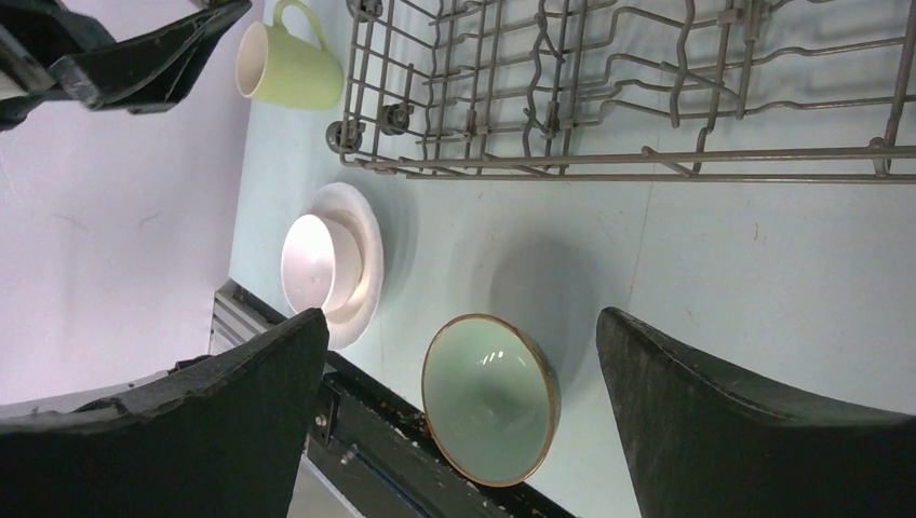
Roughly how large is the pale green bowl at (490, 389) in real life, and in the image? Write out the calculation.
True span ≈ 11.8 cm
Opposite edges: (491, 316), (491, 485)
Span in the image = 485 - 316 = 169 px
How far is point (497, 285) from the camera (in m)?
0.402
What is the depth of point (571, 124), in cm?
34.8
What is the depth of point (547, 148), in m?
0.363
